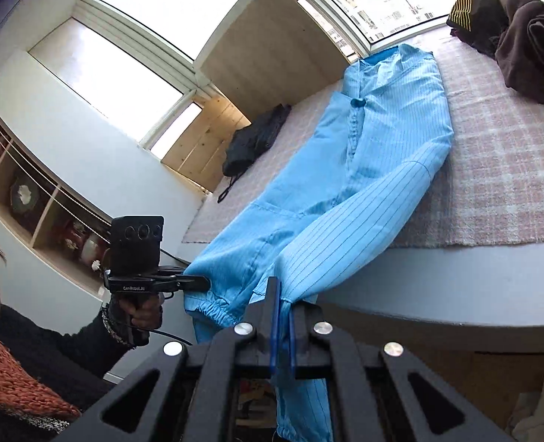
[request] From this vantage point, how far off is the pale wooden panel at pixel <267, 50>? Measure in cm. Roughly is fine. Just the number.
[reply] 62
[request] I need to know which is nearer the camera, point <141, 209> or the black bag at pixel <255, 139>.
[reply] black bag at pixel <255, 139>
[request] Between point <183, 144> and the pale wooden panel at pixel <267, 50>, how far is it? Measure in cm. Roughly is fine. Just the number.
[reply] 54
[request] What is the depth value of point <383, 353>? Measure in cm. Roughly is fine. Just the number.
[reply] 6
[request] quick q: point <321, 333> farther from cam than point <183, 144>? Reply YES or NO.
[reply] NO
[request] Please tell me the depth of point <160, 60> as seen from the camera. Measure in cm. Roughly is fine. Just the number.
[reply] 89
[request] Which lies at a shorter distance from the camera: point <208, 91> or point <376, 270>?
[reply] point <376, 270>
